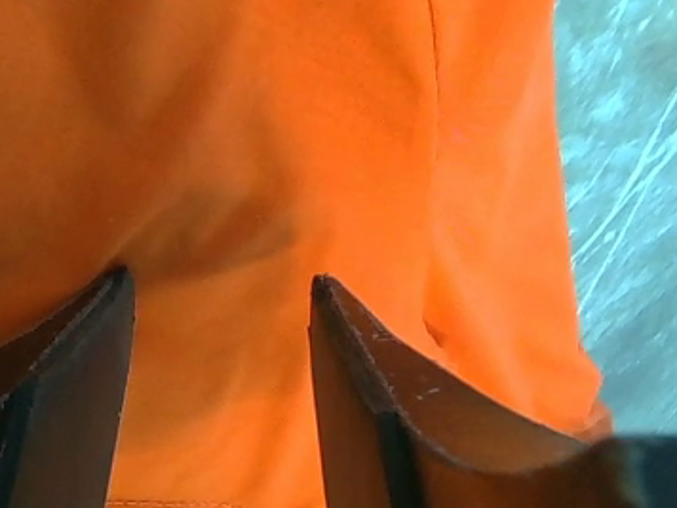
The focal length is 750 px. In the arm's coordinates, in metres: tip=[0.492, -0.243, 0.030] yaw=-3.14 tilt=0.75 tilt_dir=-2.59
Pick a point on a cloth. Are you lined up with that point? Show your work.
Cloth: pixel (14, 16)
Where the gripper would land, going straight down: (199, 275)
Offset right in the picture ≈ -0.028 m
Offset up in the picture ≈ 0.057 m
Picture right, in the arm's axes = (cos(yaw), sin(yaw)) = (cos(-3.14), sin(-3.14)) = (-1.000, -0.002)
Picture up, in the arm's axes = (-sin(yaw), cos(yaw)) = (0.002, -1.000)
Move = offset right × picture right + offset up × picture up = -0.028 × (-1.000, -0.002) + 0.057 × (0.002, -1.000) = (0.028, -0.057) m
New position = tip + move = (0.492, -0.243) + (0.028, -0.057) = (0.520, -0.300) m
Length of the move = √(0.028² + (-0.057)²) = 0.064 m
Lined up (within 0.02 m)? 0.064 ≥ 0.02, so no
